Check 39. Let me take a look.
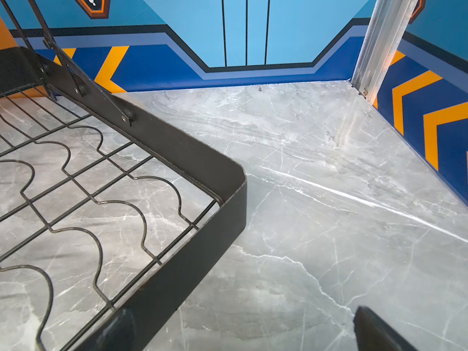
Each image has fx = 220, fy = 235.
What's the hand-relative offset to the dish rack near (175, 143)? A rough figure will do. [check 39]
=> Roughly 2 inches left, 1 inch up and 5 inches forward.
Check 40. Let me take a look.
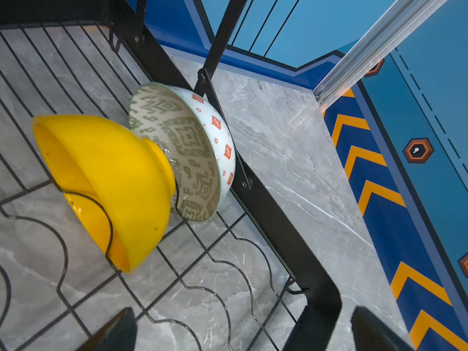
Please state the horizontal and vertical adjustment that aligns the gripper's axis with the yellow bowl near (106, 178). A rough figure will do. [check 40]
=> About 3 inches left and 2 inches up.
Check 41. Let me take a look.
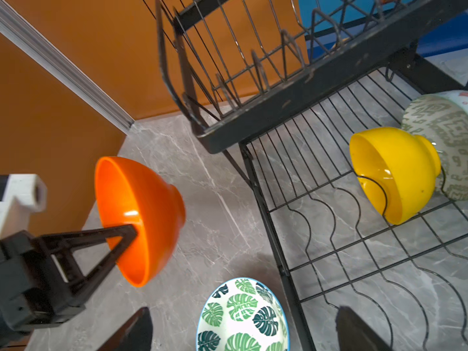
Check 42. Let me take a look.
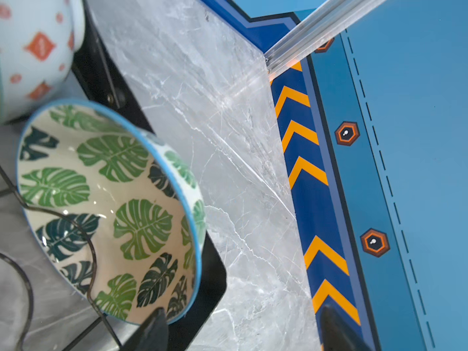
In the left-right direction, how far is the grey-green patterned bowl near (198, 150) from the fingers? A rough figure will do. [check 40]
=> About 2 inches left.
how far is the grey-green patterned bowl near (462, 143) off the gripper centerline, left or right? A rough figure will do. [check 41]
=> For the grey-green patterned bowl near (462, 143): 10 inches right.
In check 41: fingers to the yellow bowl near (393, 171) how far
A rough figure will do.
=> Around 8 inches to the yellow bowl near (393, 171).
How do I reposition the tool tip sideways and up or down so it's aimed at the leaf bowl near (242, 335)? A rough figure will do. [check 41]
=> 0 inches left and 8 inches down.
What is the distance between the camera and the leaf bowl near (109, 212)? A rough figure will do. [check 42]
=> It's about 7 inches away.
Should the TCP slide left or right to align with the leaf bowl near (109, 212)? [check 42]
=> Left.
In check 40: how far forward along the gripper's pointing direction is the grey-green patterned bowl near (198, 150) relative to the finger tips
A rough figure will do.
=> 7 inches in the pointing direction.
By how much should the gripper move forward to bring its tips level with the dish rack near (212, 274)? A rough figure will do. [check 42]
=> 3 inches in the pointing direction.
